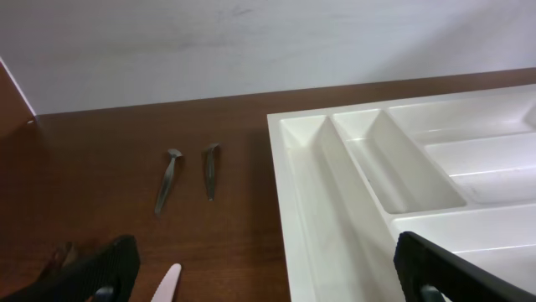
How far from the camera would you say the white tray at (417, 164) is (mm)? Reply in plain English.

322 millimeters.

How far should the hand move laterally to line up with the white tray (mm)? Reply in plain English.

176 millimeters to the right, roughly.

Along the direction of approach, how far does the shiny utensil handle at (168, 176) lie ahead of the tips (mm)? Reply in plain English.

Close to 268 millimeters.

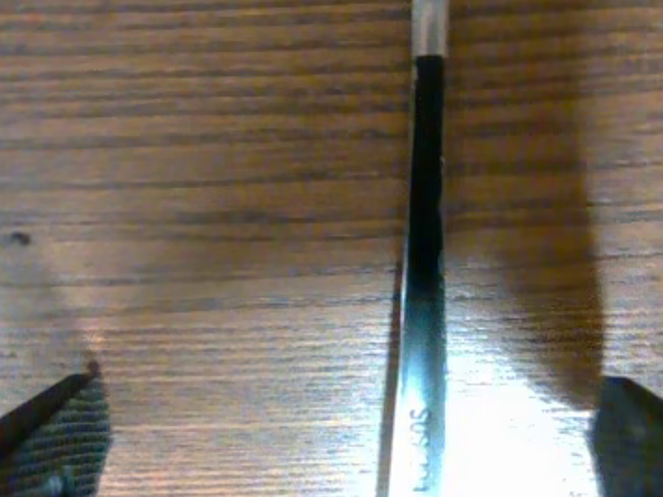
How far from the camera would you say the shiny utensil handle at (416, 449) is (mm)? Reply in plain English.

102 millimeters.

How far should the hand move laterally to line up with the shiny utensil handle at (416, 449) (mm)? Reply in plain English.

13 millimeters to the right, roughly.

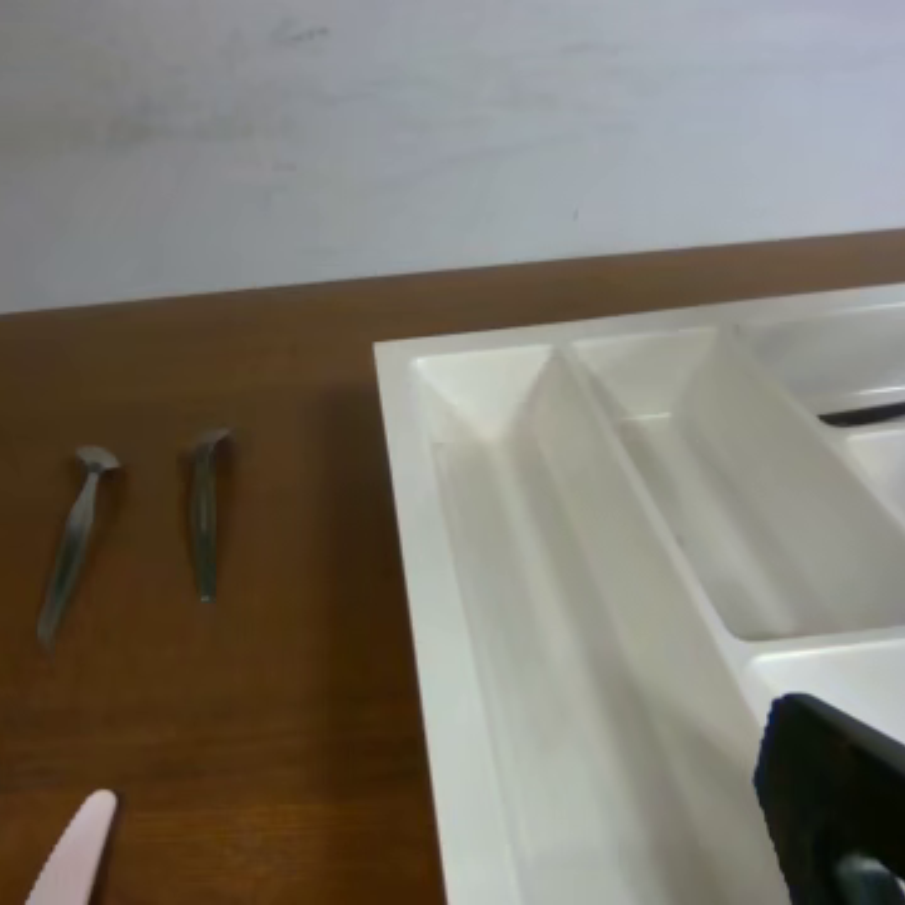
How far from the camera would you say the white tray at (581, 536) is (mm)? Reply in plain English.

363 millimeters.

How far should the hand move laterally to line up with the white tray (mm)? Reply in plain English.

90 millimeters to the right, roughly.

